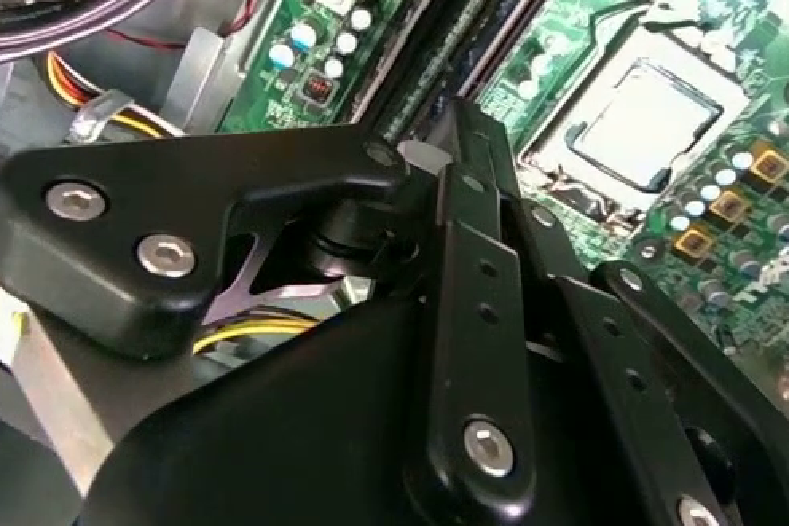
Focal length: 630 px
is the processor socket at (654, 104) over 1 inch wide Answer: yes
